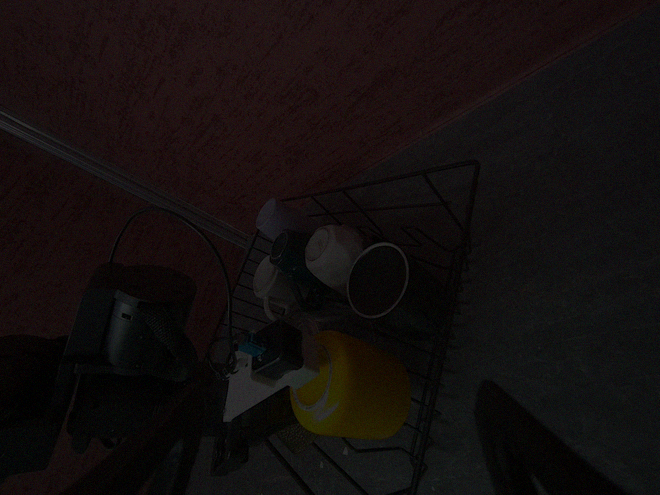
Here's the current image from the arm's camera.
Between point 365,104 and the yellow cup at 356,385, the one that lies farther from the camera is point 365,104.
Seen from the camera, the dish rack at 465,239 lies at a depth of 250 mm.
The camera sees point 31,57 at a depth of 507 mm.
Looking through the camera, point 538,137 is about 352 mm away.
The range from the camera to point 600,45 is 338 mm.
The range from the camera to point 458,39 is 390 mm.
